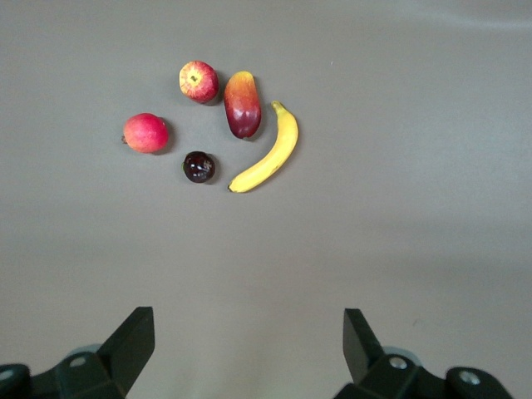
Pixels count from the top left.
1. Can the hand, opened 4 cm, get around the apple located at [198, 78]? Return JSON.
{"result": false}
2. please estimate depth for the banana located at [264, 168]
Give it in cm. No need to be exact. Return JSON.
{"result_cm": 60}
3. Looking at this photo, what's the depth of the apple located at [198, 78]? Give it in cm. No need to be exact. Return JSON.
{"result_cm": 57}
